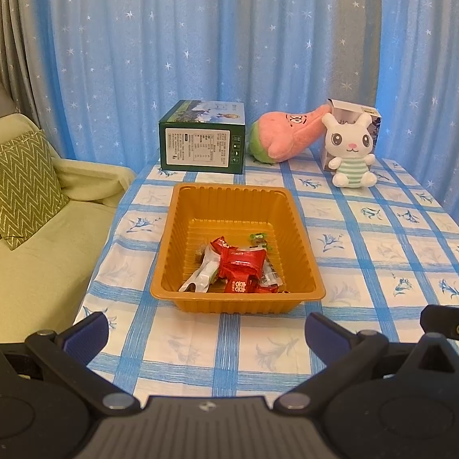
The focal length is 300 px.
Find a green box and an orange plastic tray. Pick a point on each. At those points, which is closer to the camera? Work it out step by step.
Green box: at (200, 133), depth ≈ 66.6 cm
Orange plastic tray: at (202, 213), depth ≈ 56.3 cm
Depths: 56.3 < 66.6
Closer: orange plastic tray
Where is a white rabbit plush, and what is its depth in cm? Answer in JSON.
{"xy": [348, 142], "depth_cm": 62.5}
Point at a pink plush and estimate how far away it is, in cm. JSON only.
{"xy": [279, 135], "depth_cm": 70.5}
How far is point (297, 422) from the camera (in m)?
0.052
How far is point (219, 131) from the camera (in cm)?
65.9
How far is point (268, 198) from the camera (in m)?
0.547
